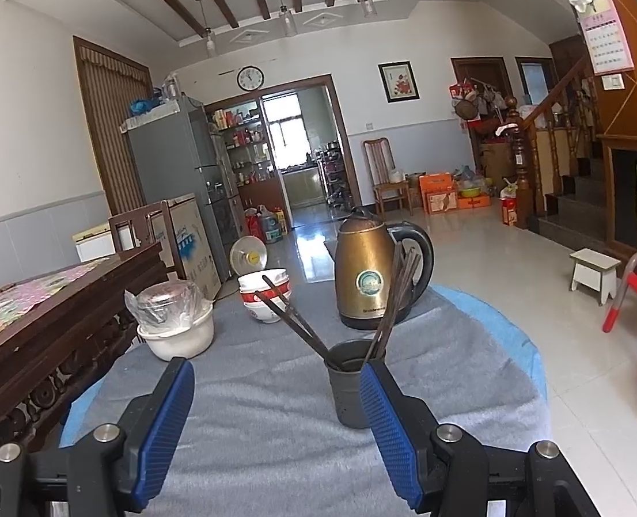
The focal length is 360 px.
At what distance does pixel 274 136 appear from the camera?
4918 mm

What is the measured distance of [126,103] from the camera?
293.4cm

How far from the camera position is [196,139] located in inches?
116.62

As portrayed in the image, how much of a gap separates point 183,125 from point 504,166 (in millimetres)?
4017

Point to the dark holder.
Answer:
(348,391)

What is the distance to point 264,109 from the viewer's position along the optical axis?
15.219 ft

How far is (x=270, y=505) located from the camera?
0.330m

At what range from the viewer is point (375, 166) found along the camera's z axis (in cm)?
471.5

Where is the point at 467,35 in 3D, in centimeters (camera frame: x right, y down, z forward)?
(235.8, -333.1, 424.7)

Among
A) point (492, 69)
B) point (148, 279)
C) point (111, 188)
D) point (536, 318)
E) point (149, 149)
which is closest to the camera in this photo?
point (148, 279)

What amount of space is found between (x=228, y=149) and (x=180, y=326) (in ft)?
14.472

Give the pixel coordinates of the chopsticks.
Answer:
[291,319]

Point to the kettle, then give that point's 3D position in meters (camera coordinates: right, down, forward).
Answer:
(368,284), at (0.097, 0.049, 0.671)

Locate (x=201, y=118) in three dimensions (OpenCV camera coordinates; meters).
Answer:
(-1.154, -1.449, 3.280)

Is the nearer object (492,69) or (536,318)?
(536,318)

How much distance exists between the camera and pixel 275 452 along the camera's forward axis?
418 mm

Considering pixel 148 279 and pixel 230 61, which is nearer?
pixel 148 279

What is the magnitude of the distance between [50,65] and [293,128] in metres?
3.541

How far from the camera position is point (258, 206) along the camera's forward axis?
15.222 feet

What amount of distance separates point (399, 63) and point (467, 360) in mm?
4954
